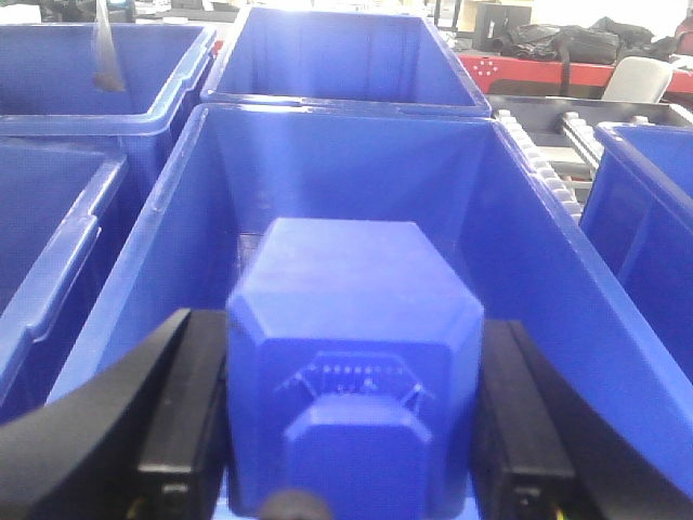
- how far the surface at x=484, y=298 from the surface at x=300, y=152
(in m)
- about 0.263 m
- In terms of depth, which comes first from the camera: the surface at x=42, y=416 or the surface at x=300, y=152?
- the surface at x=42, y=416
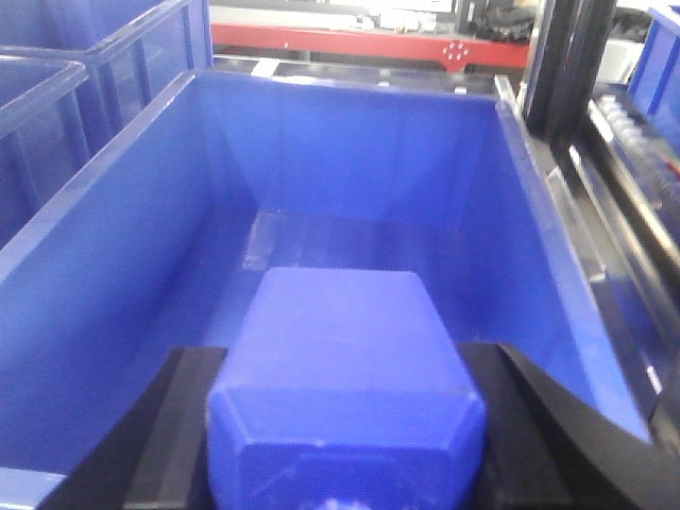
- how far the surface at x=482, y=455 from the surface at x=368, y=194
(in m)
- about 0.563 m
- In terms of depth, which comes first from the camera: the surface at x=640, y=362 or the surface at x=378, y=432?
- the surface at x=378, y=432
